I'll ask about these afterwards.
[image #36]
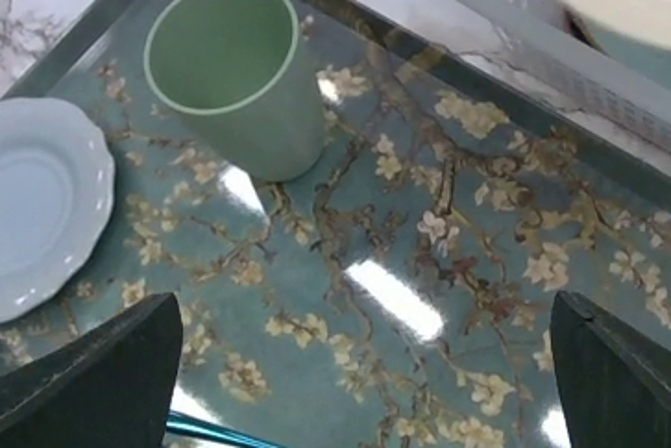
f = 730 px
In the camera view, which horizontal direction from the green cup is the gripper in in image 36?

right

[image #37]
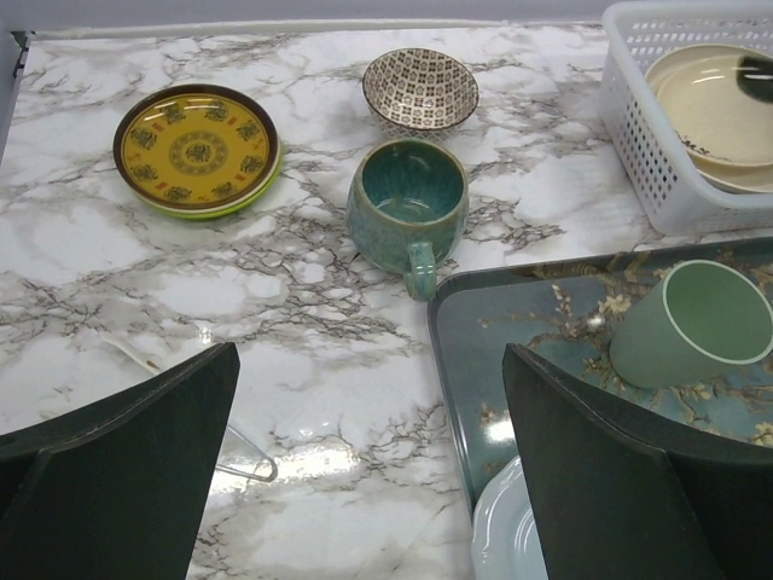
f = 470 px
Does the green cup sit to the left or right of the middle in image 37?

right

